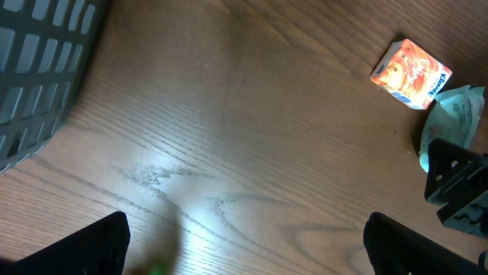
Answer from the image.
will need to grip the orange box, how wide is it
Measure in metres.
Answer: 0.074
